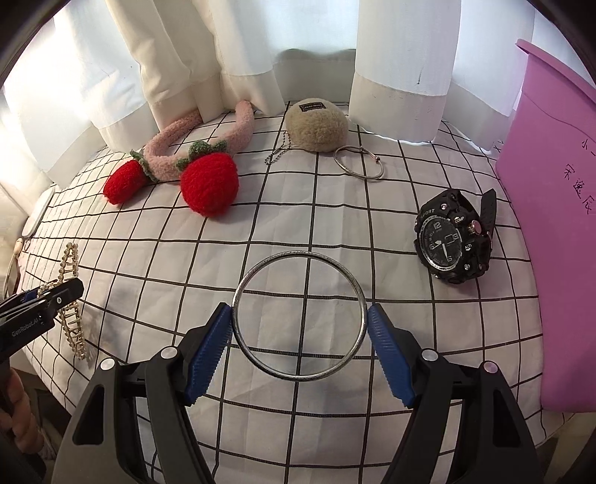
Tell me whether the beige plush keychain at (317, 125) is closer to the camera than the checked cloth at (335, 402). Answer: no
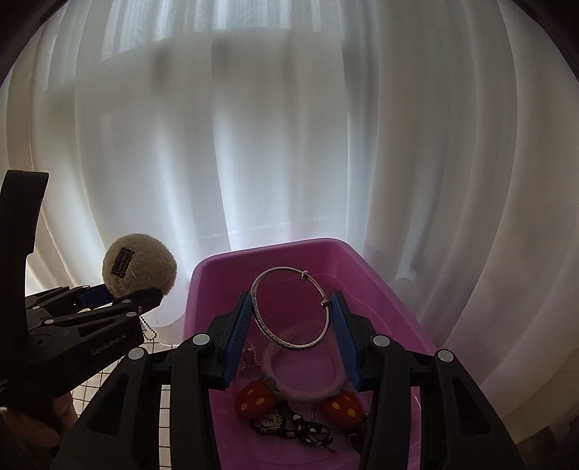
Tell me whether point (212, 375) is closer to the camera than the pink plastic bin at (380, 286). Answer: yes
